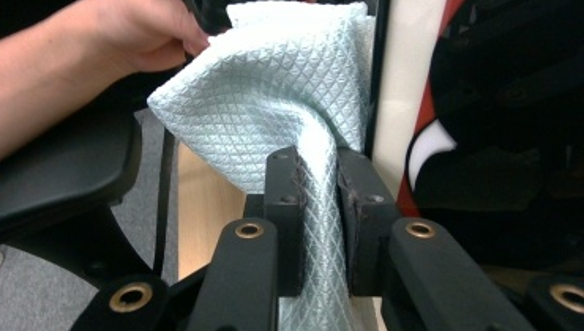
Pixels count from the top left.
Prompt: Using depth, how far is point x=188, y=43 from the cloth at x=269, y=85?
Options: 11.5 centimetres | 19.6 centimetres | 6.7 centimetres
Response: 11.5 centimetres

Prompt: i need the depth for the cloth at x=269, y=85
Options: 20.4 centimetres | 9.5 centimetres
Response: 9.5 centimetres

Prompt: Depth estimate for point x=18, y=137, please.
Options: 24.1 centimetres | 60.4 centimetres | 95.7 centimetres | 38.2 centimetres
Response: 24.1 centimetres

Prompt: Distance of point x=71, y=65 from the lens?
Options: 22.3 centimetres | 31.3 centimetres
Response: 22.3 centimetres

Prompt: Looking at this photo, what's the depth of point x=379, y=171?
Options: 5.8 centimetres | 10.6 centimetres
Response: 10.6 centimetres

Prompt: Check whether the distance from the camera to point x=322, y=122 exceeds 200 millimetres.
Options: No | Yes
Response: No

